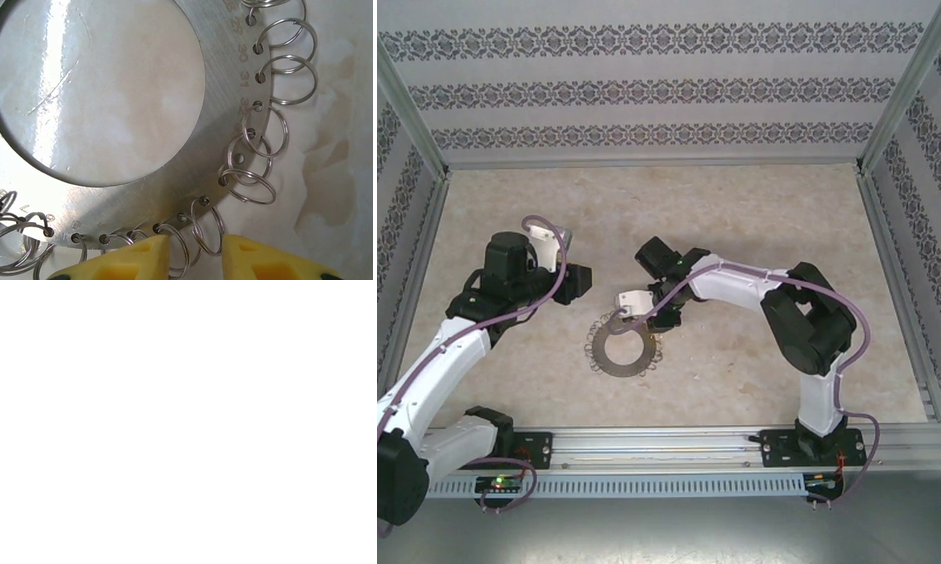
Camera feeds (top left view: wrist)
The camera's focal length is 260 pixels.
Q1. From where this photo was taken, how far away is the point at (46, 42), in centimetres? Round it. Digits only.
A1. 11

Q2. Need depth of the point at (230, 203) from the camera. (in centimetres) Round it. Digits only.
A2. 11

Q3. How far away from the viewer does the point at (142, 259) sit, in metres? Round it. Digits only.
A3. 0.07

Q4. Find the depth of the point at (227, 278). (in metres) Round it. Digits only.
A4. 0.08

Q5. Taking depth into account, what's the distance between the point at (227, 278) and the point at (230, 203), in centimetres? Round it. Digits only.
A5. 4

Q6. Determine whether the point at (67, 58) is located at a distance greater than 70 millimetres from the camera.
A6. Yes.

